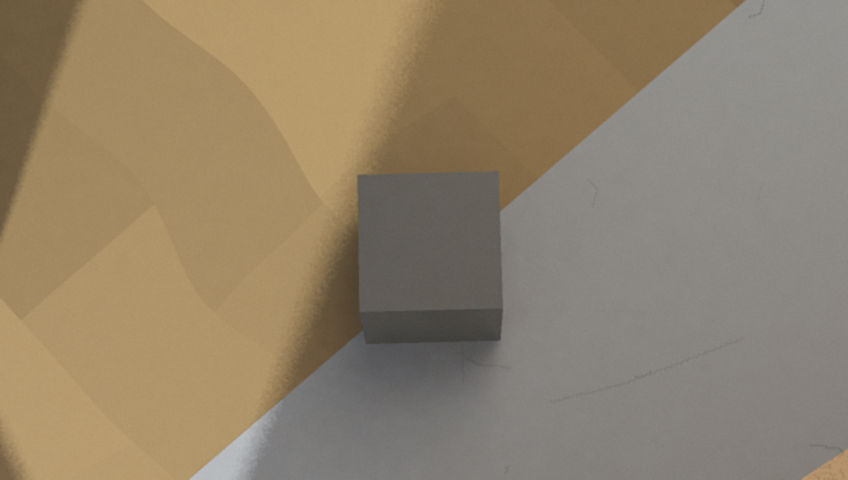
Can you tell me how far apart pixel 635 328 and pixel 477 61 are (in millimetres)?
97

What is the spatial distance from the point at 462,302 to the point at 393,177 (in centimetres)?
4.2

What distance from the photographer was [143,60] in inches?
26.48

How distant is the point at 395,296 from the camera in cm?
60.9

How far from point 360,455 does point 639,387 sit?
3.34 inches

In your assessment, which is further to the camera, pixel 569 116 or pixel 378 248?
pixel 569 116

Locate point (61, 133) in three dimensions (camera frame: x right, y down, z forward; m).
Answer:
(-0.111, -0.033, 0.667)

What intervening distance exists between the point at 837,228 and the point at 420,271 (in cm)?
13.3

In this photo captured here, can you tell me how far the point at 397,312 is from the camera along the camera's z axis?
2.000 feet

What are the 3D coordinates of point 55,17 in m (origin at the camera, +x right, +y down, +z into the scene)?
(-0.115, -0.069, 0.677)

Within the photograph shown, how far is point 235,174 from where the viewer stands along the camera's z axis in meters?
0.662

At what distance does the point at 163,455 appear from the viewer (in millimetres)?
639

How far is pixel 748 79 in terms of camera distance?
0.667 m

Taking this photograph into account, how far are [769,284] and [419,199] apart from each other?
0.113 meters

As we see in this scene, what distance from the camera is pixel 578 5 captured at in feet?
2.215

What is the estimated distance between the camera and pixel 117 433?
64.1 centimetres

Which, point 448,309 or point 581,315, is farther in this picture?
point 581,315

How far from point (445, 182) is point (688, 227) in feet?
0.274

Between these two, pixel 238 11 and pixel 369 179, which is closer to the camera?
pixel 369 179

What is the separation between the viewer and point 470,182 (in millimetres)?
618

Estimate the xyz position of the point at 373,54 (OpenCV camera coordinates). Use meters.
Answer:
(-0.016, -0.057, 0.672)
